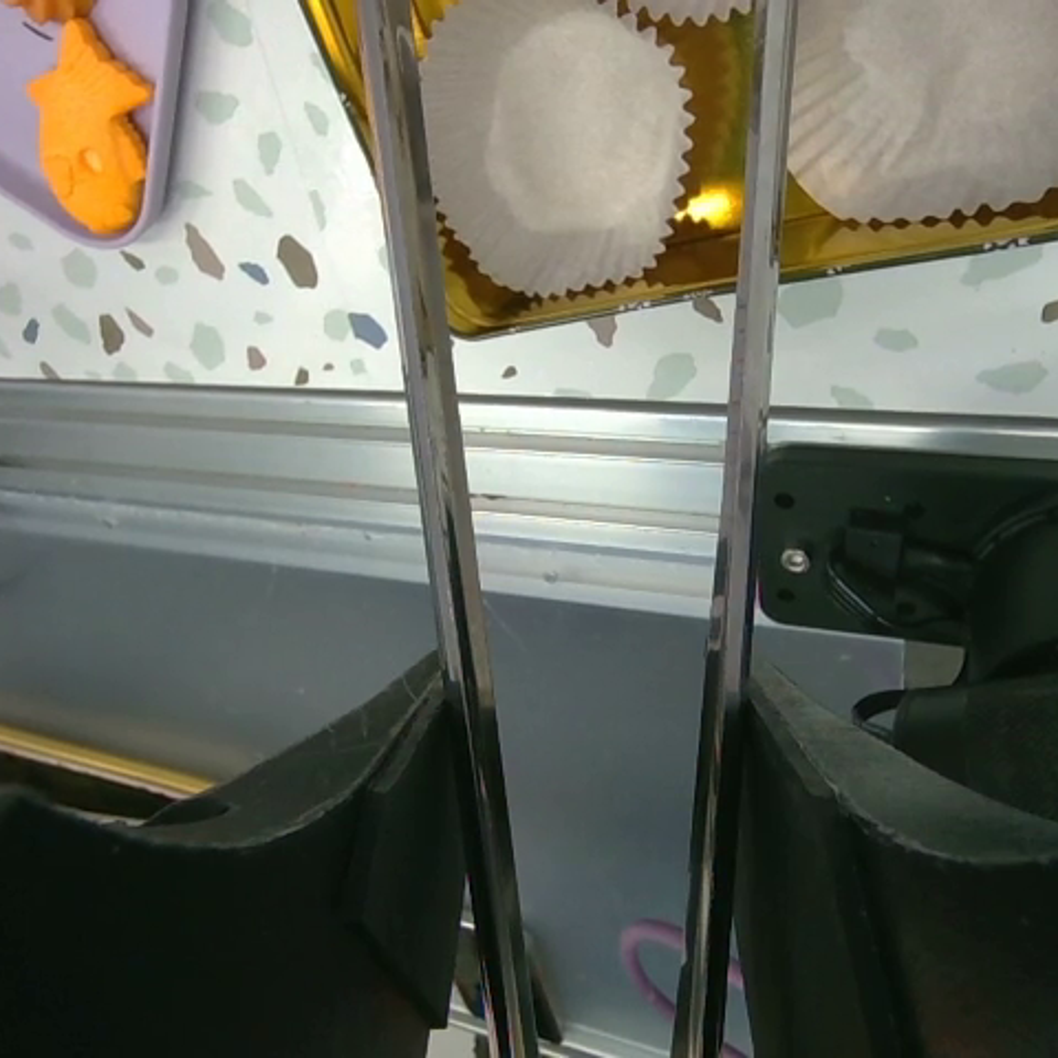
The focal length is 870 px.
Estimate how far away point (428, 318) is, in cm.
10.5
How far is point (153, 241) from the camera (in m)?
0.32
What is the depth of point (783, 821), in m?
0.09
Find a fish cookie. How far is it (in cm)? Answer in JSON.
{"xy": [89, 142], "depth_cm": 27.5}
